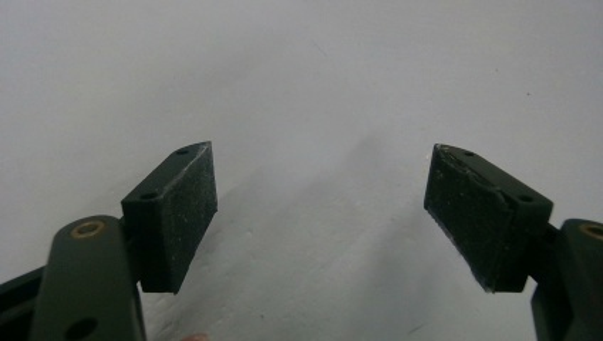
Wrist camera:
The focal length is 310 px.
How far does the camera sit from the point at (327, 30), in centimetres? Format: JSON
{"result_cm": 15.9}
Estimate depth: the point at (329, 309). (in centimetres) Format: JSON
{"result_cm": 11.1}
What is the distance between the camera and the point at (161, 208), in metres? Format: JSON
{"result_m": 0.071}
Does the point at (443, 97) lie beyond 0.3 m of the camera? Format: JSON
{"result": false}
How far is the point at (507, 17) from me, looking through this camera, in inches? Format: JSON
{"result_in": 6.9}
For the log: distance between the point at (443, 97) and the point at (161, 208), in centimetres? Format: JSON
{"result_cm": 13.7}
